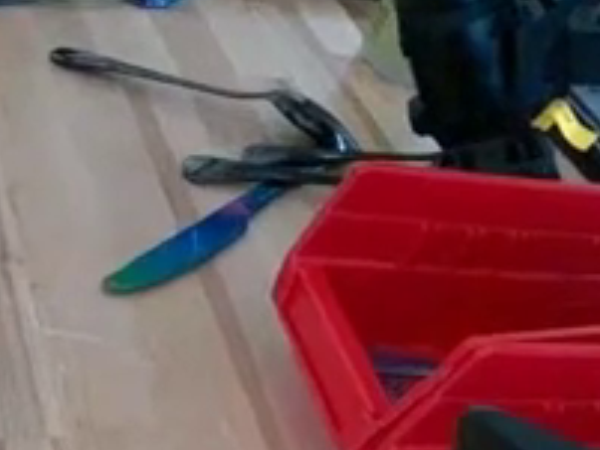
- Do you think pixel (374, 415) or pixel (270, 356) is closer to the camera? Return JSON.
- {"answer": "pixel (374, 415)"}
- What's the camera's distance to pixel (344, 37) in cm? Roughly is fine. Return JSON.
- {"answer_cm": 75}
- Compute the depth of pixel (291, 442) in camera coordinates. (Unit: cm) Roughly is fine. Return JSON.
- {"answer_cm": 42}
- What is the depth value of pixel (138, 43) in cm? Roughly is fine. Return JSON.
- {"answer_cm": 64}
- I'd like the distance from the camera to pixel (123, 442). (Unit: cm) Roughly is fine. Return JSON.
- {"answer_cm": 38}
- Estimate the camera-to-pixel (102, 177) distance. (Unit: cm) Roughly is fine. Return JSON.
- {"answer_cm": 51}
